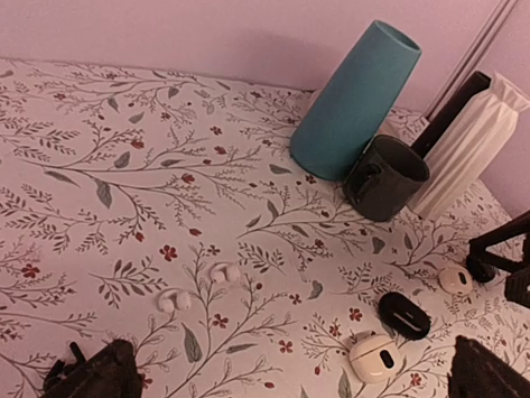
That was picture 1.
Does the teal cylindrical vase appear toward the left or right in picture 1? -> right
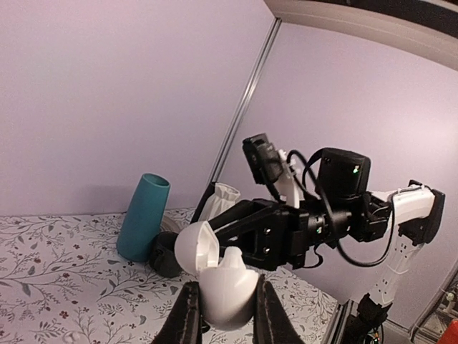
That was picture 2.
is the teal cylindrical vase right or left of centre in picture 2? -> left
